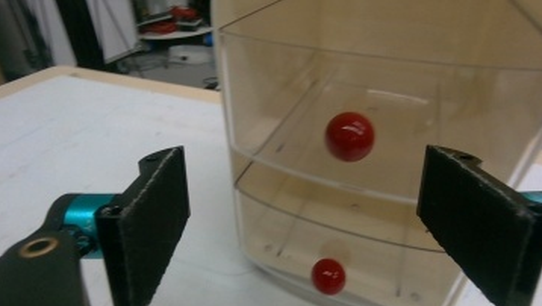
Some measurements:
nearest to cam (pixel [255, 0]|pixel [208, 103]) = pixel [255, 0]
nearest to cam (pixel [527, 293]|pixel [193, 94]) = pixel [527, 293]
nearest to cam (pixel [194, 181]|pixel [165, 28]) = pixel [194, 181]
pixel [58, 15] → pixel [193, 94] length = 895mm
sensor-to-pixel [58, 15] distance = 1049mm
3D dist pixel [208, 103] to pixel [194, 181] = 163mm
